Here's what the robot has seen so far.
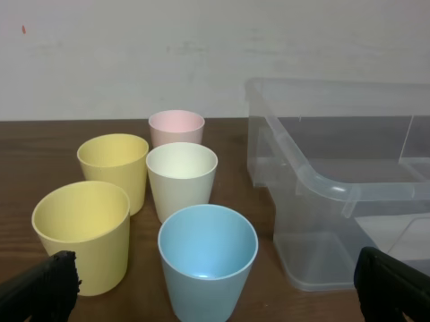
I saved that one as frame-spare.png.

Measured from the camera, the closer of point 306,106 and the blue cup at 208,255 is the blue cup at 208,255.
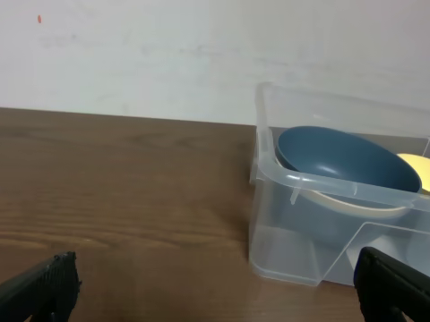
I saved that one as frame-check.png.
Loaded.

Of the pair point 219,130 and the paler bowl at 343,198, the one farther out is point 219,130.
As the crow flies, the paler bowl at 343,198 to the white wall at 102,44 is 49 centimeters.
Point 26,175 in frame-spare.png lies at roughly 41 centimeters from the camera.
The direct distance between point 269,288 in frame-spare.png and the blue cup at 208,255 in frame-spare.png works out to 7 centimeters.
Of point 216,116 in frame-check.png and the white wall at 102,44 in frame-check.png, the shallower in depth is the white wall at 102,44 in frame-check.png.
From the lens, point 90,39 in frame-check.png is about 52 centimeters away.
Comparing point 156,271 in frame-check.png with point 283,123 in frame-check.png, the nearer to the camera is point 156,271 in frame-check.png.
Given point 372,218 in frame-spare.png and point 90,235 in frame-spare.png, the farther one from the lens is point 90,235 in frame-spare.png.
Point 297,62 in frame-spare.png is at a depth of 57 centimeters.
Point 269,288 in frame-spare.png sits 28 centimeters from the camera.
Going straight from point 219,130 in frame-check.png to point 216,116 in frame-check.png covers 4 centimeters.
